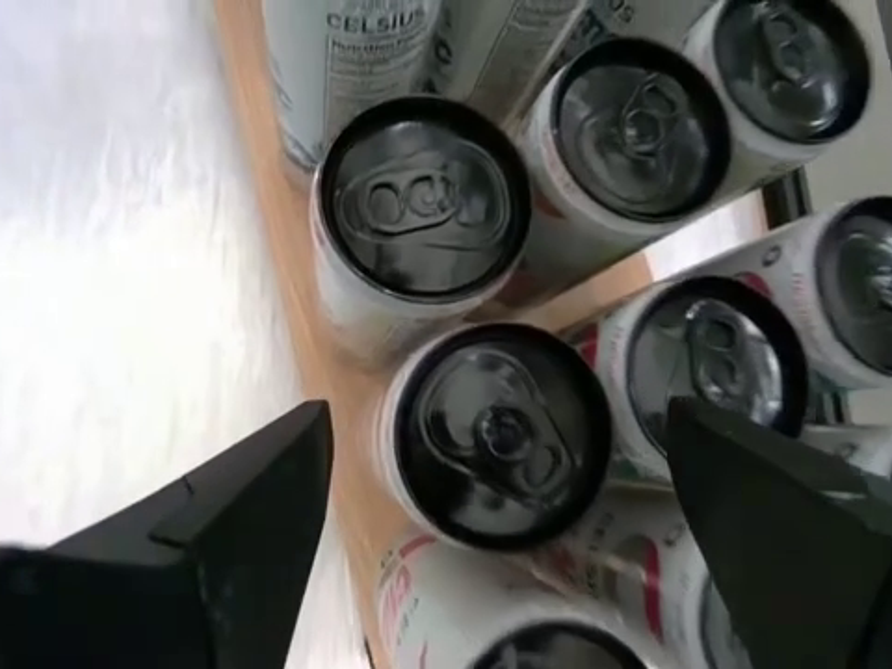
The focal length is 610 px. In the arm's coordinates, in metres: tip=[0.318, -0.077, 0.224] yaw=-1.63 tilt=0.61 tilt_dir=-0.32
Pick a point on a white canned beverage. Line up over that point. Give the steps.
White canned beverage: pixel (859, 268)
Where the gripper would land: (456, 447)
Error right in the picture ~ 0.119 m
Error up in the picture ~ 0.053 m
Picture right, in the arm's axes = (cos(yaw), sin(yaw)) = (cos(-1.63), sin(-1.63)) = (-0.059, -0.998)
Picture up, in the arm's axes = (-sin(yaw), cos(yaw)) = (0.998, -0.059)
Move = error right * picture right + error up * picture up = 0.119 * (-0.059, -0.998) + 0.053 * (0.998, -0.059) = (0.046, -0.122) m
Target = tip + move = (0.318, -0.077) + (0.046, -0.122) = (0.364, -0.199) m
Length of the move = sqrt(0.046**2 + (-0.122)**2) = 0.130 m
Lined up before the move (within 0.02 m)? 0.130 >= 0.02, so no
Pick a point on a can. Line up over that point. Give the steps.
Can: pixel (697, 341)
Where the gripper would land: (456, 447)
Error right in the picture ~ 0.064 m
Error up in the picture ~ 0.029 m
Picture right, in the arm's axes = (cos(yaw), sin(yaw)) = (cos(-1.63), sin(-1.63)) = (-0.059, -0.998)
Picture up, in the arm's axes = (-sin(yaw), cos(yaw)) = (0.998, -0.059)
Move = error right * picture right + error up * picture up = 0.064 * (-0.059, -0.998) + 0.029 * (0.998, -0.059) = (0.025, -0.066) m
Target = tip + move = (0.318, -0.077) + (0.025, -0.066) = (0.343, -0.143) m
Length of the move = sqrt(0.025**2 + (-0.066)**2) = 0.071 m
Lined up before the move (within 0.02 m)? 0.071 >= 0.02, so no
